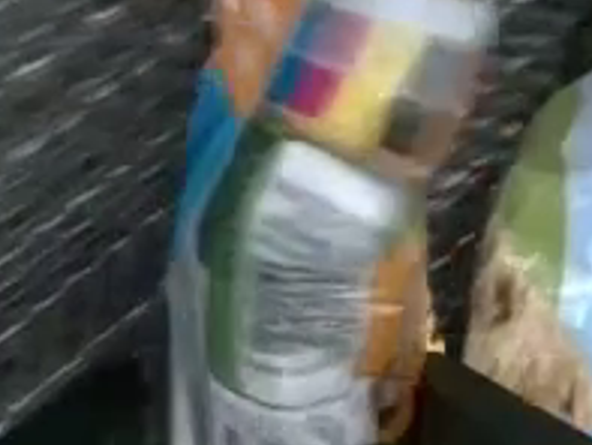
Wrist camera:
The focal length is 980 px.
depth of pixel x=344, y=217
Roughly 0.091 m from the viewpoint.

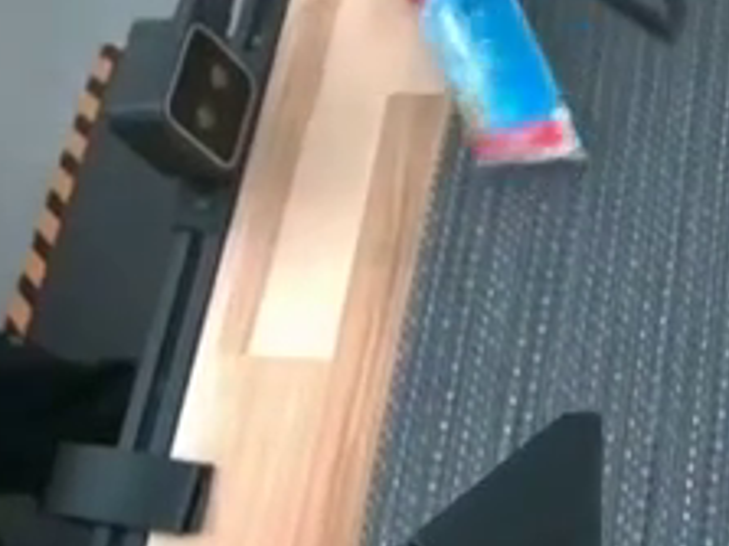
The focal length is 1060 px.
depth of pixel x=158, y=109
Roughly 0.402 m from the viewpoint.

